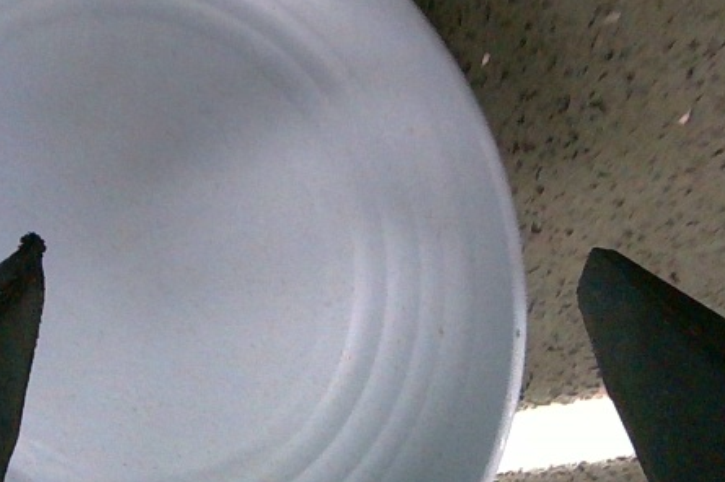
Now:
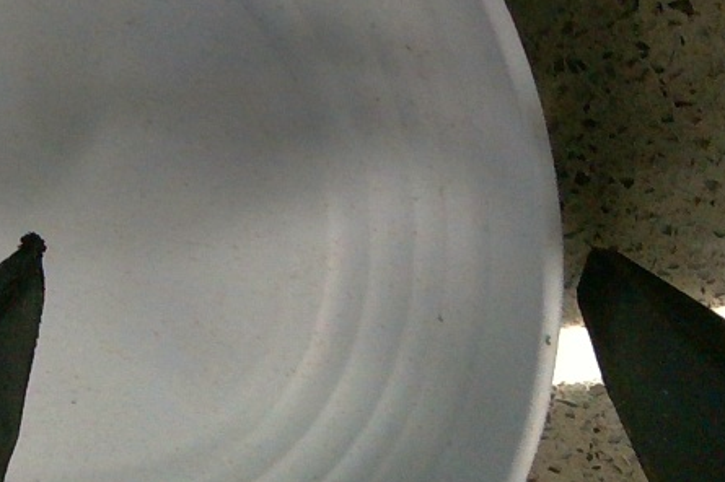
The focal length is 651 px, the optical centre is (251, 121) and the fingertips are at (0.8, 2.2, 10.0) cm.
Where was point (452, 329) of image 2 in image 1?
[450, 338]
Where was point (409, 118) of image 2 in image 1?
[412, 177]
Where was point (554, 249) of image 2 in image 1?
[518, 262]
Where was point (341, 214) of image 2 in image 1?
[364, 253]
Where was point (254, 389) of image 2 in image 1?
[298, 398]
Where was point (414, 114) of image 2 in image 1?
[415, 173]
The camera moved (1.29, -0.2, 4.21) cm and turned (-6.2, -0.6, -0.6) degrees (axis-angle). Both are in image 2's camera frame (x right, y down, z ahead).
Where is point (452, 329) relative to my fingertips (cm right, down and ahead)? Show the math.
Match in image 1: (450, 338)
Lens distortion: small
Without the rotation = (450, 338) rotated by (6.2, 0.6, 0.6) degrees = (450, 265)
Shift in y = 265 - 329 = -64 px
Pixels from centre = 265 - 121 = 144 px
Depth = (focal length * move down - pixels from centre * move ahead) / shift = (651 * (-0.2) - 144 * 4.21) / (-64) = (-130.2 - 606.24) / (-64) = -736.44 / (-64) = 11.5 cm
Right of the camera = (x - centre x) * depth / focal length = (452 - 251) * 11.5 / 651 = 3.6 cm
Down from the camera = (y - centre y) * depth / focal length = (329 - 121) * 11.5 / 651 = 3.7 cm
From the fingertips = (right, down, depth) - fingertips = (3.6, 3.7, 11.5) - (0.8, 2.2, 10.0) = (2.8, 1.5, 1.5) cm
Between the fingers? no
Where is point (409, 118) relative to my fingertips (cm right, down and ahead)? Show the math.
Match in image 1: (412, 177)
Lens distortion: small, but the shift is too small to rely on once the turn is undone
Estimated depth ~ 11.3 cm
Right of the camera = (x - centre x) * depth / focal length = (409 - 251) * 11.3 / 651 = 2.7 cm
Down from the camera = (y - centre y) * depth / focal length = (118 - 121) * 11.3 / 651 = -0.1 cm
From the fingertips = (right, down, depth) - fingertips = (2.7, -0.1, 11.3) - (0.8, 2.2, 10.0) = (1.9, -2.3, 1.3) cm
Between the fingers? no
